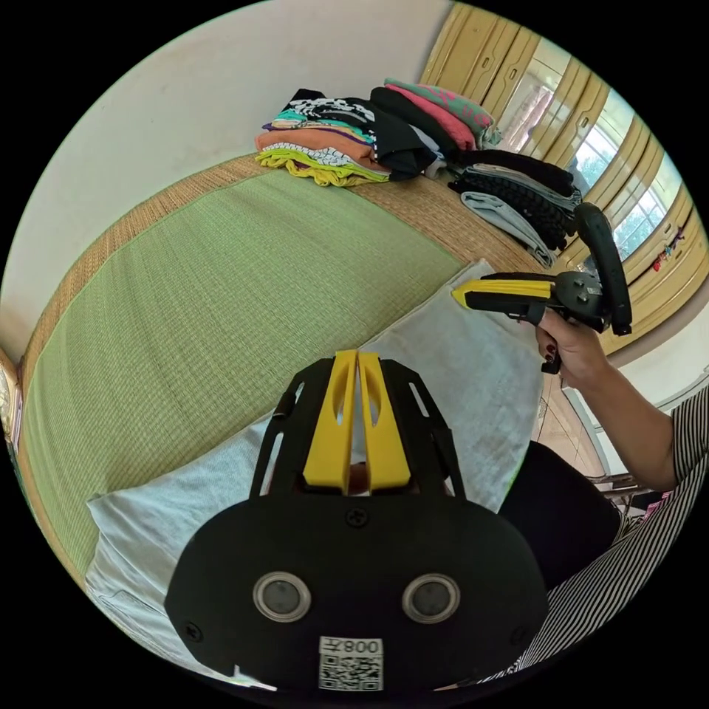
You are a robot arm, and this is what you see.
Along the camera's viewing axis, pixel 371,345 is 11 in out.
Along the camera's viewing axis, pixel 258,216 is 13 in out.
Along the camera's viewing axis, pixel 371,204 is 17 in out.
